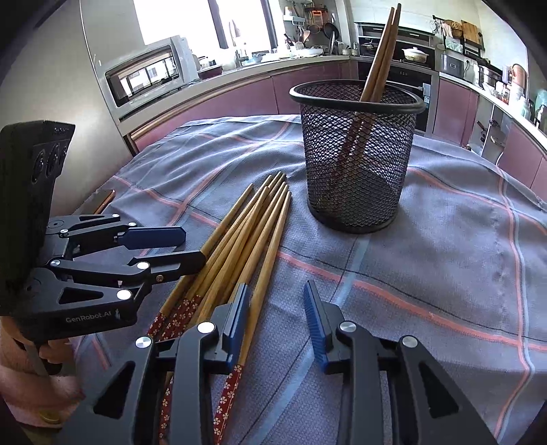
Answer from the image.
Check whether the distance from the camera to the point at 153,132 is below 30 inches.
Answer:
yes
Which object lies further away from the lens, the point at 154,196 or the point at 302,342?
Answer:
the point at 154,196
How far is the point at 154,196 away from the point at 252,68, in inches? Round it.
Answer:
approx. 33 inches
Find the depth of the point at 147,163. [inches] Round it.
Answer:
approx. 12 inches
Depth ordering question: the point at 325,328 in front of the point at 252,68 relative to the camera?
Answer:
yes
